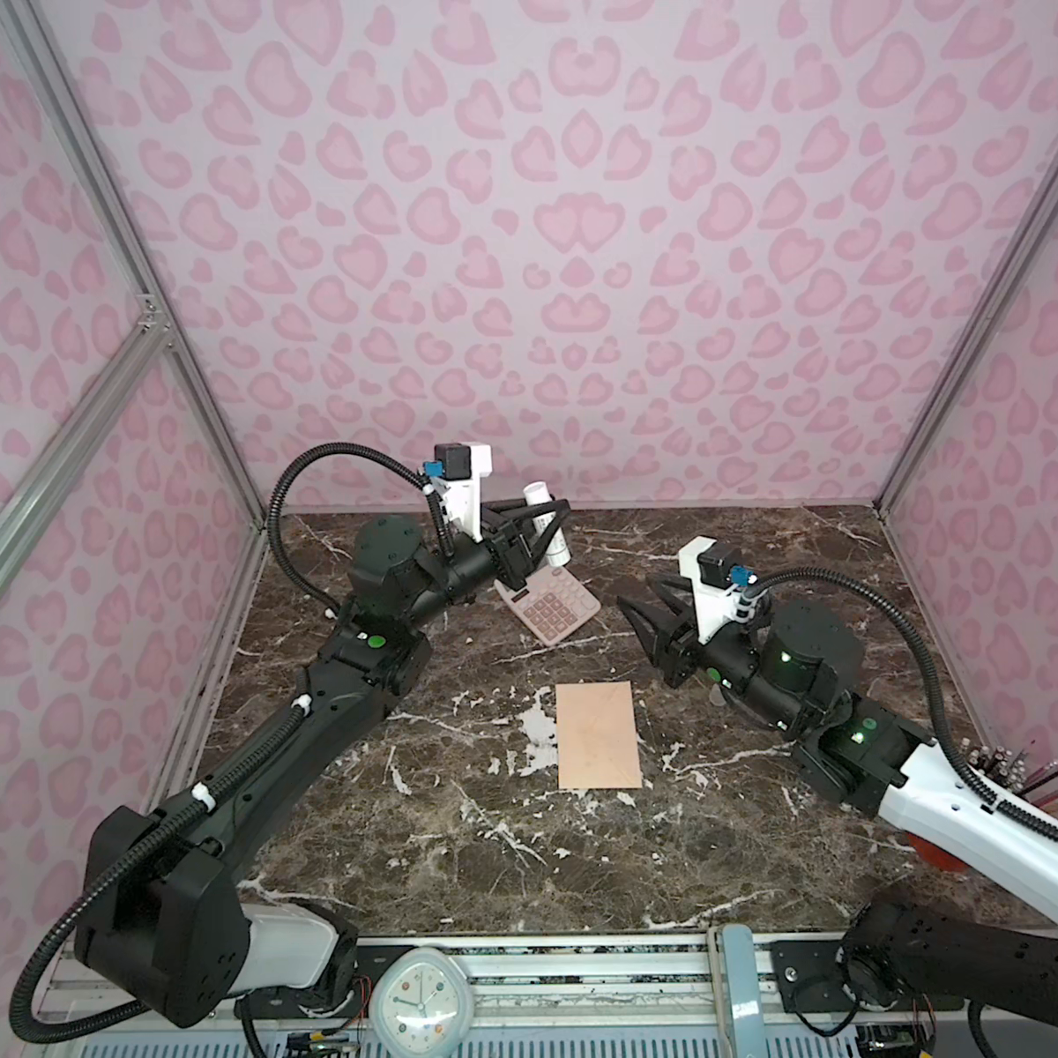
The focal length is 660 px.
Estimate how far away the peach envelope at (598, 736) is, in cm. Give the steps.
Edges: (595, 683), (600, 788)
Physical span ~ 15.2 cm
Span in the image = sqrt((600 - 595)**2 + (788 - 683)**2) = 105 px
Distance from the camera = focal length * physical span / span in the image = 660 * 15.2 / 105 = 95.5 cm
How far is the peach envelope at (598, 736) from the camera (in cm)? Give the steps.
Edges: (558, 738), (637, 734)
Physical span ~ 11.2 cm
Span in the image = sqrt((637 - 558)**2 + (738 - 734)**2) = 79 px
Distance from the camera = focal length * physical span / span in the image = 660 * 11.2 / 79 = 93.6 cm
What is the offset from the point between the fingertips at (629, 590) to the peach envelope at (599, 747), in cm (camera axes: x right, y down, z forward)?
-1.0, 23.1, 24.0
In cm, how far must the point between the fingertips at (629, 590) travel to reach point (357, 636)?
27.8
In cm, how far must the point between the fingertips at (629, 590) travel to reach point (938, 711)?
30.0
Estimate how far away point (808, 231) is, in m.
0.899
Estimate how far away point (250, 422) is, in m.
1.125
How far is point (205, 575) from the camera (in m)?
1.118
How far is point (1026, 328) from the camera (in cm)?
91.8
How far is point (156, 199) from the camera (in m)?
0.858
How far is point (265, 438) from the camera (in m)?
1.152
